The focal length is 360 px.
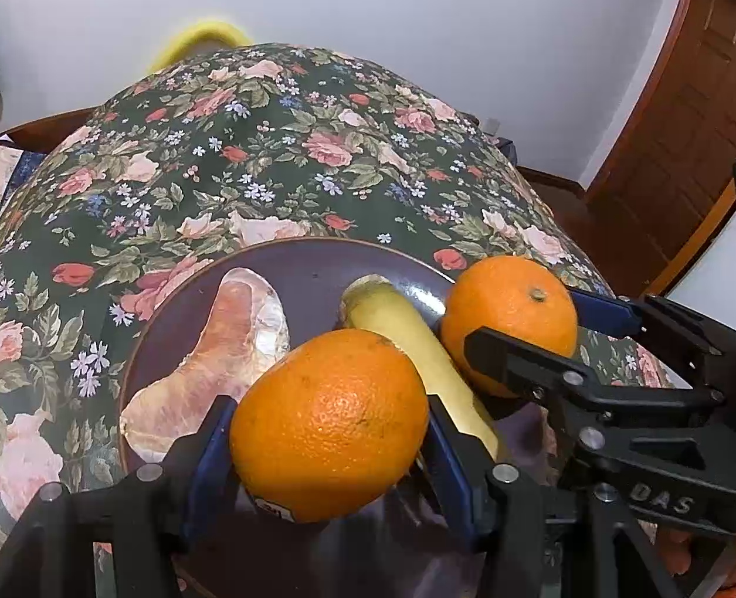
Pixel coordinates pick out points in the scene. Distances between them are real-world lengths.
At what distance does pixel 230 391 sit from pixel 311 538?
0.07 metres

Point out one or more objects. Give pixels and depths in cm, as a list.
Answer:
- dark purple plate [329,267]: 19.2 cm

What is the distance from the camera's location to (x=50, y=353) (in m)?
0.12

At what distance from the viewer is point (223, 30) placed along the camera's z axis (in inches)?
34.64

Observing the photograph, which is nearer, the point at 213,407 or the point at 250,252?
the point at 213,407

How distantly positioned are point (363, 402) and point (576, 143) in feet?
7.34

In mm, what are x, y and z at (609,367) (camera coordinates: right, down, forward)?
(194, 52, 237)

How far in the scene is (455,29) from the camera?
3.581ft

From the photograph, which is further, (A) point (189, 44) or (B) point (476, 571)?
(A) point (189, 44)

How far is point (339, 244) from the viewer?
20.1 cm

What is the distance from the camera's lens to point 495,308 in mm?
142

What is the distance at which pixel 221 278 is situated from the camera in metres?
0.17

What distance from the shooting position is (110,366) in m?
0.13

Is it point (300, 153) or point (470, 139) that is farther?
point (470, 139)

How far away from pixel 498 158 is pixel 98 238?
19.14 inches

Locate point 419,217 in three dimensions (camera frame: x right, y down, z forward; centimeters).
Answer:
(4.2, -6.7, 28.8)

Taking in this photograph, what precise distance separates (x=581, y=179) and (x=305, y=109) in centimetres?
220.1

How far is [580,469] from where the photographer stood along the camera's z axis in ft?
0.24
